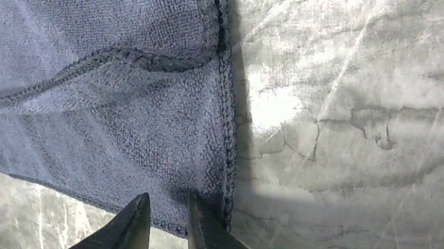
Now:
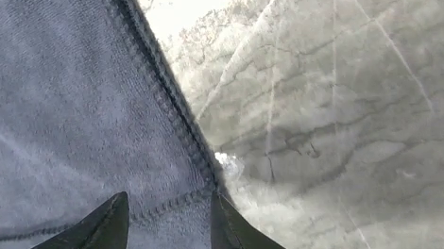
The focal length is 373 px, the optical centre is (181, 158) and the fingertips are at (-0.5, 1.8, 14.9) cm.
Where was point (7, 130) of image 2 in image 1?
out of view
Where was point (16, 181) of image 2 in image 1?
[21, 57]
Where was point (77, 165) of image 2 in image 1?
[86, 55]
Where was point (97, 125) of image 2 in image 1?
[118, 11]
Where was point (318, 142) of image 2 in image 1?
[399, 129]
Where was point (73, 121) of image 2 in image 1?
out of view
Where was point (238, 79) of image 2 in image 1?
out of view
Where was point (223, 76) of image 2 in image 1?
out of view
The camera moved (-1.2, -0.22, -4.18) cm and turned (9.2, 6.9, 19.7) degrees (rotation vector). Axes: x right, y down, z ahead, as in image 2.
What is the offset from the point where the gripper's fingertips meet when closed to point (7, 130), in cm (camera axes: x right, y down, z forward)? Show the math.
Match in image 1: out of view, so can't triangulate
Depth ≈ 20.7 cm
Right of the camera ≈ -9.8 cm
Down from the camera ≈ -1.6 cm
From the fingertips = (right, down, depth) - fingertips = (-9.8, -1.6, 20.7) - (-0.5, 1.8, 14.9) = (-9.3, -3.4, 5.8) cm
Between the fingers? no
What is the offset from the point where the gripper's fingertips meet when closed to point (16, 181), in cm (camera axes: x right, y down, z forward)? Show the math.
Match in image 1: (21, 57)
Lens distortion: small
Corrected for the turn = (21, 57) rotated by (-9.2, -6.9, -19.7) degrees = (-47, 183)
Disparity in x = -47 - 16 = -63 px
Pixels from centre = -47 - 181 = -228 px
Depth = (focal length · move right - pixels from centre · move ahead) / disparity = (373 · (-1.2) - (-228) · (-4.18)) / (-63) = (-447.6 - 953.04) / (-63) = -1400.64 / (-63) = 22.2 cm
Right of the camera = (x - centre x) · depth / focal length = (16 - 181) · 22.2 / 373 = -9.8 cm
Down from the camera = (y - centre y) · depth / focal length = (181 - 158) · 22.2 / 373 = 1.4 cm
From the fingertips = (right, down, depth) - fingertips = (-9.8, 1.4, 22.2) - (-0.5, 1.8, 14.9) = (-9.3, -0.4, 7.3) cm
Between the fingers? no
